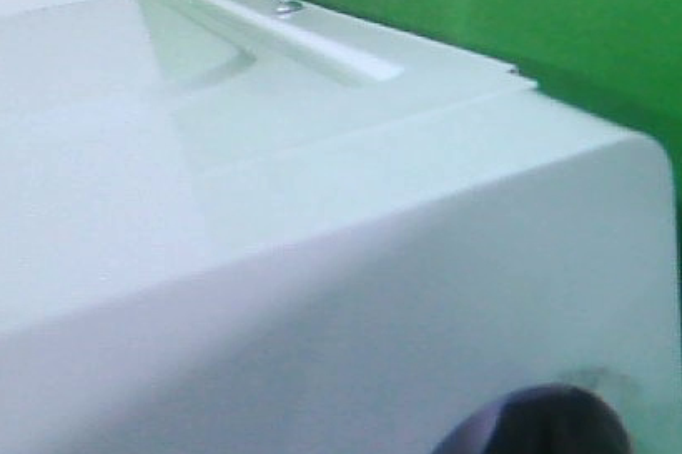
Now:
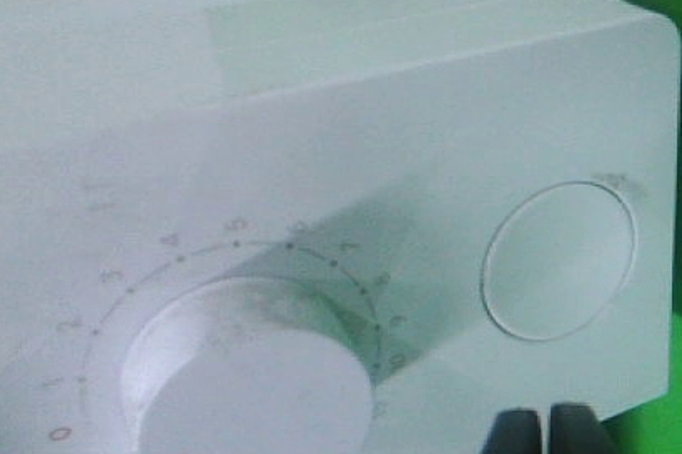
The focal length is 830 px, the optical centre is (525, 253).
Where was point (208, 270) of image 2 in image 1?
out of view
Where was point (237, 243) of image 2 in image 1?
out of view
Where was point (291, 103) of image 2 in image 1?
[9, 355]
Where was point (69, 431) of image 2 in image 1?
out of view
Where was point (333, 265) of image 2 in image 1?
out of view
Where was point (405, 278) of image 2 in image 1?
out of view
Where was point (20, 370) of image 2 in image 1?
out of view
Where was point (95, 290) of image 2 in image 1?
out of view
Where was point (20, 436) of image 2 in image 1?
out of view
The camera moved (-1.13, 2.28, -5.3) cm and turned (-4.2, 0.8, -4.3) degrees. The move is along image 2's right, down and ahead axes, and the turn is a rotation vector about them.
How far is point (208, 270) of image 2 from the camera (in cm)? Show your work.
In image 1: out of view, so can't triangulate
Estimated depth ≈ 13.1 cm
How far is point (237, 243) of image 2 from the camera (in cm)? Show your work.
In image 1: out of view, so can't triangulate
Estimated depth ≈ 13.2 cm
